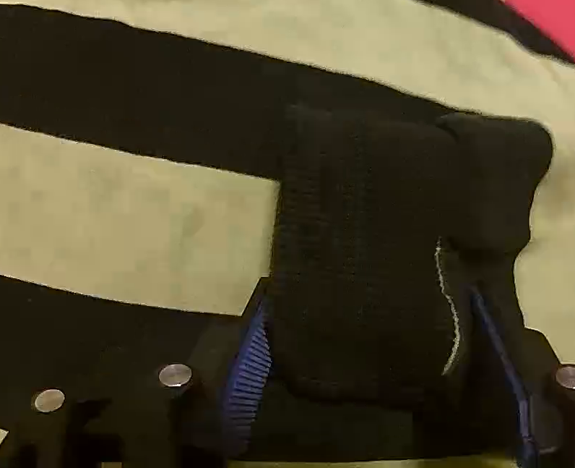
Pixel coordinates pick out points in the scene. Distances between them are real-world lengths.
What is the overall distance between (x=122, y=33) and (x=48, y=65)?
26mm

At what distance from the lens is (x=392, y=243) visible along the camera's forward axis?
0.393 ft

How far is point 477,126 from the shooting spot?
127 mm

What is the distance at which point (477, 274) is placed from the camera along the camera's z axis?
13.0 centimetres

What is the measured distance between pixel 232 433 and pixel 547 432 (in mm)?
57

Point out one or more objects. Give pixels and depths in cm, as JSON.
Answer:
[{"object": "striped sweater", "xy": [51, 153], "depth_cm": 11.1}]

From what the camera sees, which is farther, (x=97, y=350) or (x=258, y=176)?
(x=258, y=176)

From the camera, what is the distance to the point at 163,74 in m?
0.124

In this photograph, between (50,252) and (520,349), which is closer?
(520,349)

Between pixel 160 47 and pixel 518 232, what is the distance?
0.131m

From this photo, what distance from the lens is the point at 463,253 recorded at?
127 mm

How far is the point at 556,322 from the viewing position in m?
0.134

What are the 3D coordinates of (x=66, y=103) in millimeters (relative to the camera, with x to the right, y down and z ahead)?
(-66, -35, 114)

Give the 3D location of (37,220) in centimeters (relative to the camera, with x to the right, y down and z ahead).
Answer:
(-6.8, -0.1, 10.6)

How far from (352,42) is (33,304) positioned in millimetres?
129

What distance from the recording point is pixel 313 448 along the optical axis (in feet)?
0.371

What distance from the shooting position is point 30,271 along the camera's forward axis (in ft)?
0.337

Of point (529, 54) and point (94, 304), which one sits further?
point (529, 54)
